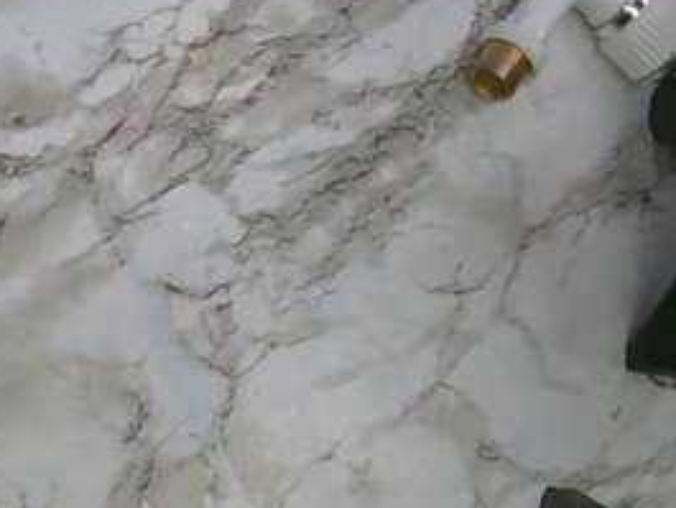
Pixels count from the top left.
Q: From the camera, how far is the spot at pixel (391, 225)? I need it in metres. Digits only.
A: 0.407
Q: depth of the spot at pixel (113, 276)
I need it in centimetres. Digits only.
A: 35.5
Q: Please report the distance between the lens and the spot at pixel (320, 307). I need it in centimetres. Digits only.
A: 39.0
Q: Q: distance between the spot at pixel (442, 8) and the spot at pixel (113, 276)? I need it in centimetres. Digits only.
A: 17.5
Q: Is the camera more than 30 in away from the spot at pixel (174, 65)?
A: nope
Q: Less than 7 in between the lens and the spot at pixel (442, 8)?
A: nope
